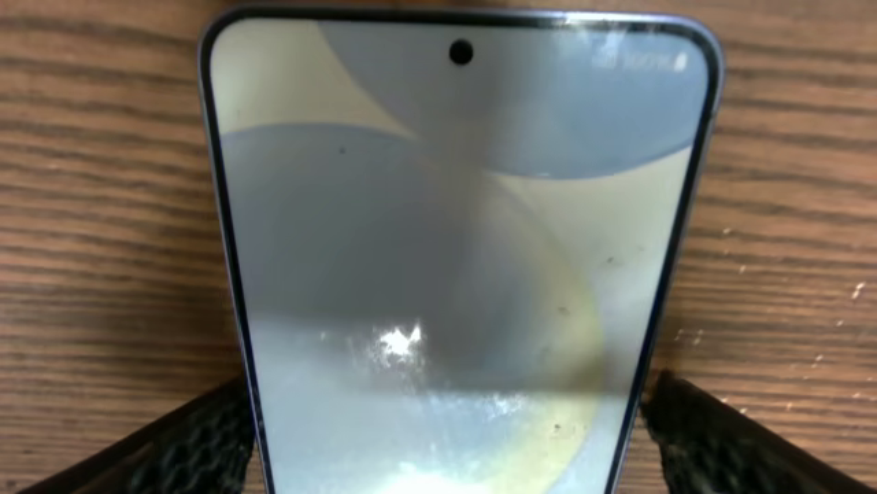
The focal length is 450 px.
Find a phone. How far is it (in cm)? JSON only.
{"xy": [458, 151], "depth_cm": 7.3}
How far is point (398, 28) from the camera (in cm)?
6.7
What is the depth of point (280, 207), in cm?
7.7
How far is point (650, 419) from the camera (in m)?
0.100
